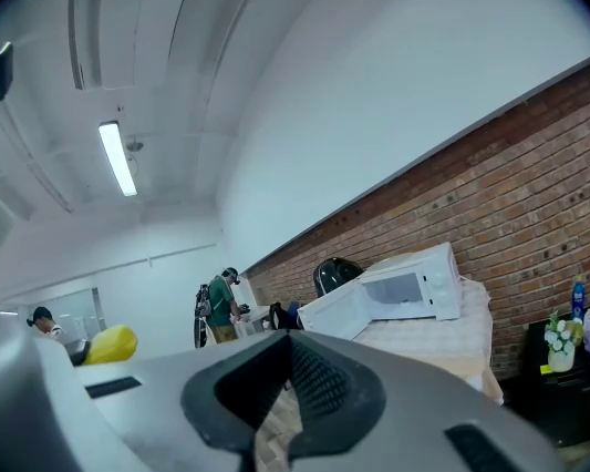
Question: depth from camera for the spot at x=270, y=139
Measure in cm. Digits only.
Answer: 141.8

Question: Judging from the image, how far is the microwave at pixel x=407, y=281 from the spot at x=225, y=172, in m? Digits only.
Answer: 2.639

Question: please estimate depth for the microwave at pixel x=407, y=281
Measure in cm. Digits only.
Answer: 77.2

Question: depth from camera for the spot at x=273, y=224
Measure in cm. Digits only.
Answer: 161.0

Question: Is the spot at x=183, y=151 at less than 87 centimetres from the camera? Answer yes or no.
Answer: No.

